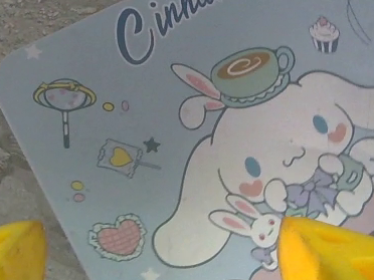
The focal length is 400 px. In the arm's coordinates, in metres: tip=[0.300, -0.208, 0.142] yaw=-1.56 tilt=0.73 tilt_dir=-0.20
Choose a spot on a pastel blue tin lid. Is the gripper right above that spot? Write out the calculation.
Pastel blue tin lid: at (130, 113)
Going straight down, the gripper lands at: (134, 226)
Error right in the image ≈ -0.002 m
Error up in the image ≈ 0.041 m
Image right, in the arm's axes = (cos(yaw), sin(yaw)) = (cos(-1.56), sin(-1.56)) = (0.011, -1.000)
Image up, in the arm's axes = (-sin(yaw), cos(yaw)) = (1.000, 0.011)
Move = error right × image right + error up × image up = -0.002 × (0.011, -1.000) + 0.041 × (1.000, 0.011) = (0.041, 0.002) m
Goal = tip + move = (0.300, -0.208) + (0.041, 0.002) = (0.341, -0.206) m
Length of the move = √(0.041² + 0.002²) = 0.041 m
Lined up (within 0.02 m)? 0.041 ≥ 0.02, so no
